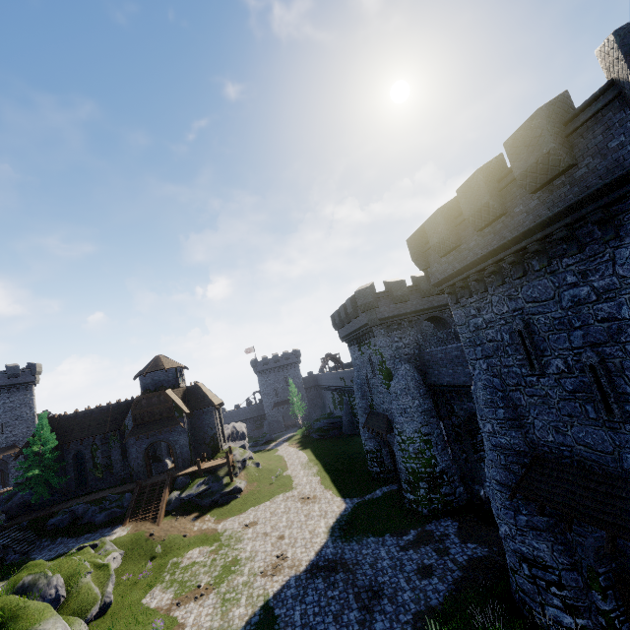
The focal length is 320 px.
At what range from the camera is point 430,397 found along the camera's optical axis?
2514cm

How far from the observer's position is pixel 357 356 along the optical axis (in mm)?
32125

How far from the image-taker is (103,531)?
90.9ft

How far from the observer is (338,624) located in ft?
47.6

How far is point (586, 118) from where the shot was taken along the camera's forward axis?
786cm

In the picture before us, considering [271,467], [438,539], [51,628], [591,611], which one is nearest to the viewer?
[591,611]

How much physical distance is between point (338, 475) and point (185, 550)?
1542cm

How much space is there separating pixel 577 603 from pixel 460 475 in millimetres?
12529

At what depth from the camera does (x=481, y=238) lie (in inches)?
476

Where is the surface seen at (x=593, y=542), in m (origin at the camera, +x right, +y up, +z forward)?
(9.38, -7.69, 10.62)

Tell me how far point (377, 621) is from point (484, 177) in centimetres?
1919

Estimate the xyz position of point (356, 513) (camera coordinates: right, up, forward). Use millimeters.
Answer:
(3262, -15467, 24562)

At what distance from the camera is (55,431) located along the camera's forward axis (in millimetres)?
37156

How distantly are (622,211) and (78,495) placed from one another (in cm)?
4929

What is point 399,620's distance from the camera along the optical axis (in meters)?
14.1

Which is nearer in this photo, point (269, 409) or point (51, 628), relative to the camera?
point (51, 628)

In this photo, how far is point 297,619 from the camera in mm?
15086

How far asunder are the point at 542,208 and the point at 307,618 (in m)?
19.9

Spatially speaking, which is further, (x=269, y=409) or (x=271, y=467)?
(x=269, y=409)

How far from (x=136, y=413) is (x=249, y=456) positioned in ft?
46.4

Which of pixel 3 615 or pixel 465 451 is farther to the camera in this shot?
pixel 465 451

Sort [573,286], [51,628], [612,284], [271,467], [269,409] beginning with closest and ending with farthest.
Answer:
[612,284]
[573,286]
[51,628]
[271,467]
[269,409]

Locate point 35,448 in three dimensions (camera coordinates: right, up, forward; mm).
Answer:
(-30288, -14476, 34188)
